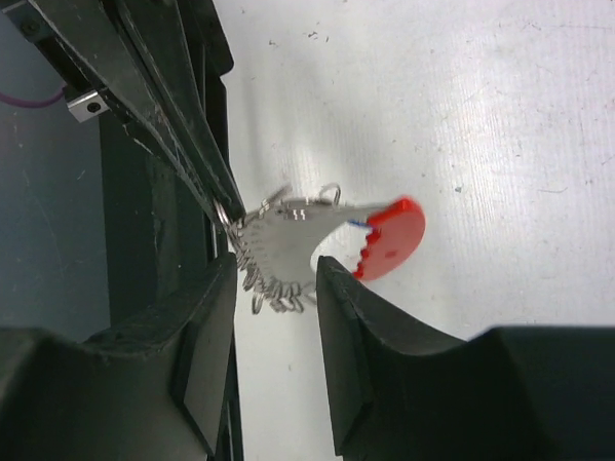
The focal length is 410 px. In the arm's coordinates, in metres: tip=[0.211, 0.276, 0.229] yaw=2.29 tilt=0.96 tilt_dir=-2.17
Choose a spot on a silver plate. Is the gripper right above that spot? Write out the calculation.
Silver plate: at (287, 243)
Where the gripper would land: (288, 261)
Error right in the image ≈ 0.001 m
Error up in the image ≈ 0.007 m
Image right, in the arm's axes = (cos(yaw), sin(yaw)) = (cos(2.29), sin(2.29)) = (-0.659, 0.752)
Image up, in the arm's axes = (-sin(yaw), cos(yaw)) = (-0.752, -0.659)
Move = error right × image right + error up × image up = 0.001 × (-0.659, 0.752) + 0.007 × (-0.752, -0.659) = (-0.006, -0.004) m
Goal = tip + move = (0.211, 0.276) + (-0.006, -0.004) = (0.205, 0.272) m
Length of the move = √((-0.006)² + (-0.004)²) = 0.007 m
Lined up (within 0.02 m)? 0.007 < 0.02, so yes
